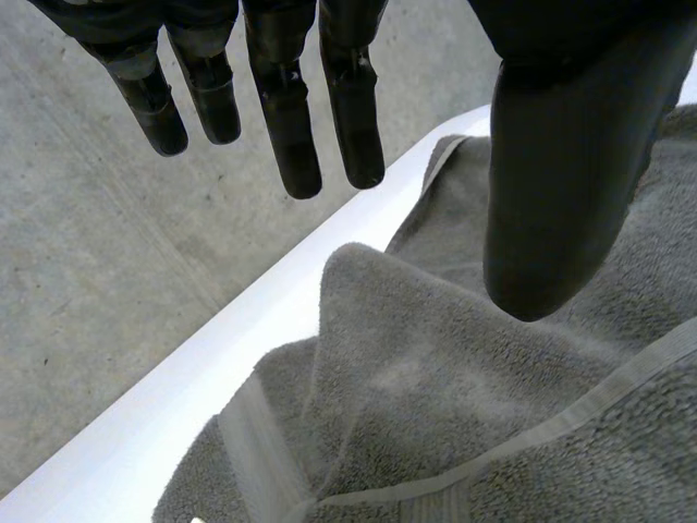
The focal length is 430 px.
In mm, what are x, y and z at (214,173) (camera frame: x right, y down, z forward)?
(-216, -146, 681)

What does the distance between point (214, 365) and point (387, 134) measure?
604mm

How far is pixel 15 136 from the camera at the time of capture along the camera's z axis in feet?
1.756

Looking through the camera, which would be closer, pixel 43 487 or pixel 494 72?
pixel 43 487

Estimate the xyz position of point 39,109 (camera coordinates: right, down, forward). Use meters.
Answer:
(-0.402, -0.202, 0.550)

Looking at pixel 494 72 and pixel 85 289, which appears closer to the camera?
pixel 85 289

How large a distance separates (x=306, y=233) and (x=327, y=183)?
0.108 metres

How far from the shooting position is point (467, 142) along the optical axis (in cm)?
42.5

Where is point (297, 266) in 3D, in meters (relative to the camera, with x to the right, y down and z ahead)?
(-0.078, 0.002, 0.644)

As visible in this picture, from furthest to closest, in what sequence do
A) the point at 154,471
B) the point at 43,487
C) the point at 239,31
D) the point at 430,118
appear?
the point at 430,118 > the point at 239,31 > the point at 43,487 > the point at 154,471

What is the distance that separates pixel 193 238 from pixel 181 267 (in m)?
0.049

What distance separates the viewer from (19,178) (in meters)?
0.536

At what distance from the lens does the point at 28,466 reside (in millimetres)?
534

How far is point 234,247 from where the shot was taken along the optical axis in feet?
2.289

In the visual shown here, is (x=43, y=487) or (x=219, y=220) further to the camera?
(x=219, y=220)

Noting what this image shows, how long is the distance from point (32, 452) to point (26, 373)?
0.101 metres

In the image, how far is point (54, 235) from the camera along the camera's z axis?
0.556 m

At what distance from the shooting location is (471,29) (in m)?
1.060

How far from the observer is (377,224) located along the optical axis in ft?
1.990

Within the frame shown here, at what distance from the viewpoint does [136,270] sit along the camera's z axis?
2.008 ft

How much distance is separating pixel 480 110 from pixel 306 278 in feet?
1.830

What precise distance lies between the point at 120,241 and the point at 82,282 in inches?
2.91

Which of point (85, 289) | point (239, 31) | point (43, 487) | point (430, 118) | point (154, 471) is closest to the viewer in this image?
point (154, 471)
